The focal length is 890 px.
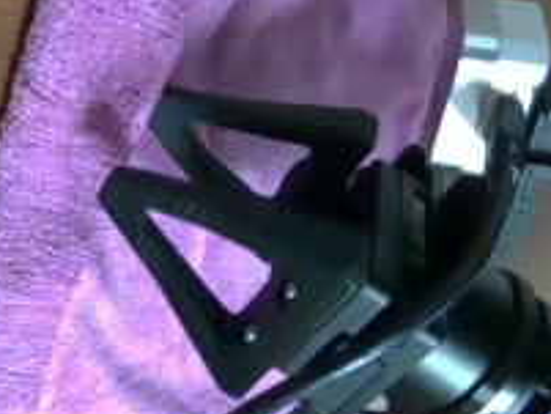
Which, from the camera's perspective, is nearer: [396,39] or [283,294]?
[283,294]

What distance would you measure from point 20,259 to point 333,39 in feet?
0.579

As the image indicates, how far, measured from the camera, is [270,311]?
0.269 meters

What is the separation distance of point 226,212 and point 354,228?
37mm

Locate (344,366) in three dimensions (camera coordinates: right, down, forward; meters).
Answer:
(0.019, 0.046, 0.262)

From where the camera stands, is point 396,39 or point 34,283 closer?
point 34,283

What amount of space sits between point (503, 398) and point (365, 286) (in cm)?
7.3

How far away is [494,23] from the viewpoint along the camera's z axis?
0.849 ft

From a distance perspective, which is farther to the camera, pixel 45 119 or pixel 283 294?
pixel 45 119

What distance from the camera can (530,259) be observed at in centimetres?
66.7

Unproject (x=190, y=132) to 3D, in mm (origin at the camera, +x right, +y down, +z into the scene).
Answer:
(-31, -26, 322)

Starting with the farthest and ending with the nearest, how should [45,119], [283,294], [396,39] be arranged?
1. [396,39]
2. [45,119]
3. [283,294]

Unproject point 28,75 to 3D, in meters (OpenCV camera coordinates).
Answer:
(-0.080, -0.043, 0.283)

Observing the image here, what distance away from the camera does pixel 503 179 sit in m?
0.257

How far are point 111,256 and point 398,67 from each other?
17.9cm

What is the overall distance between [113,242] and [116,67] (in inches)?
2.77

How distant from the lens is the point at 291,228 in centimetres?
25.9

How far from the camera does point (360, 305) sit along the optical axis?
255 millimetres

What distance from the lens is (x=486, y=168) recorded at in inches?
10.43

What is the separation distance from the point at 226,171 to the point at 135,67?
0.166 ft

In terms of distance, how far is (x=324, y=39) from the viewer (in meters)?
0.400

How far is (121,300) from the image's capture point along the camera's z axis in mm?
350

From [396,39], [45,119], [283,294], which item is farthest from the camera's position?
[396,39]
